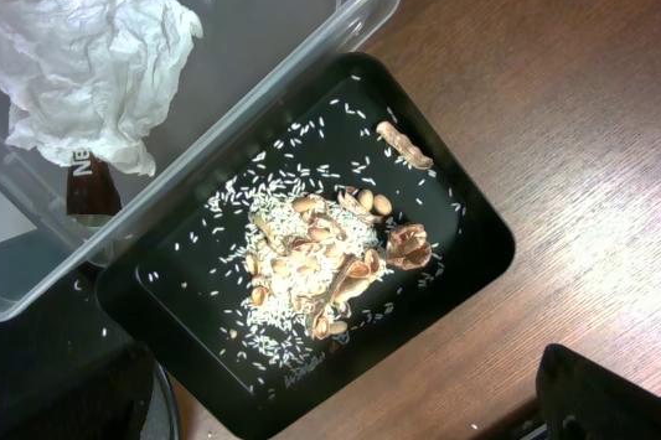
1. Give the sideways, vertical and forward/back distances from the fingertips to the tissue seen at 82,51.
Left: 16 cm, up: 6 cm, forward: 19 cm
